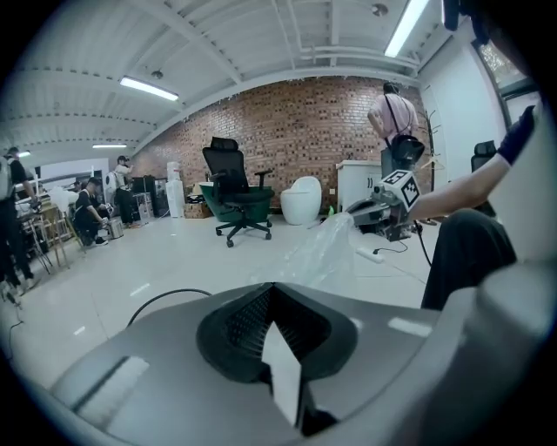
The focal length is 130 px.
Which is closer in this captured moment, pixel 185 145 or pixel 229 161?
pixel 229 161

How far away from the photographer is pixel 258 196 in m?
1.165

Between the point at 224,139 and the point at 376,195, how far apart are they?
167.6 cm

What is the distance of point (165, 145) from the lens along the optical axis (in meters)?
2.693

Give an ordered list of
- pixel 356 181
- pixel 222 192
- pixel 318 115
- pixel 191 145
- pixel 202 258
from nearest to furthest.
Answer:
pixel 202 258 < pixel 222 192 < pixel 356 181 < pixel 318 115 < pixel 191 145

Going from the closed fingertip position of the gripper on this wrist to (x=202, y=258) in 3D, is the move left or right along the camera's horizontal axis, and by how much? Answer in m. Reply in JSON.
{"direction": "left", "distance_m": 0.586}

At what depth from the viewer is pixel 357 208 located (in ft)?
0.962

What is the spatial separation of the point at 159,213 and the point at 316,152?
3958 mm

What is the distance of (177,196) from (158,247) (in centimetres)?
192.1

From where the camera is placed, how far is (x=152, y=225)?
6.837 ft

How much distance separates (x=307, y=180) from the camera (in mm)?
1765

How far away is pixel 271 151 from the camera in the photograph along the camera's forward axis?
210.7 centimetres

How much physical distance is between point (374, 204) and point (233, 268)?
828mm

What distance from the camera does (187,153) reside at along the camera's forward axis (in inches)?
101.07

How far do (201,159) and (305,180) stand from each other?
2.298 meters

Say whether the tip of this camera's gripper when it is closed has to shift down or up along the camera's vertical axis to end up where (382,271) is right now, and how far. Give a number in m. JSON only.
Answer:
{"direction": "down", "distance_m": 0.246}

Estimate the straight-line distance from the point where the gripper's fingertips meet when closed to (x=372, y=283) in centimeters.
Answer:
74.1

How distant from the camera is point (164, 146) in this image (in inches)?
107.30

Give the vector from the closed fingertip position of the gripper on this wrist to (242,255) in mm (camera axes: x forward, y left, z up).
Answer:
(871, 262, -207)

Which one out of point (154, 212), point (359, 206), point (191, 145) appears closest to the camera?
point (359, 206)

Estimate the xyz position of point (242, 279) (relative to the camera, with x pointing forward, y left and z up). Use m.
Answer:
(0.713, 0.190, -0.331)

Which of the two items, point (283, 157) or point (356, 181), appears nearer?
point (356, 181)

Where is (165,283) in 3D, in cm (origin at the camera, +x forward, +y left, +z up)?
(62.9, 67.6, -38.1)

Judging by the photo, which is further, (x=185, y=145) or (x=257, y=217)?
(x=185, y=145)

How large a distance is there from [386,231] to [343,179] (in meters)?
1.611

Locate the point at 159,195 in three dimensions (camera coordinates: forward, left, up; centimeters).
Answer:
(277.4, 304.4, 69.9)

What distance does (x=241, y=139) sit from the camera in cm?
217.8
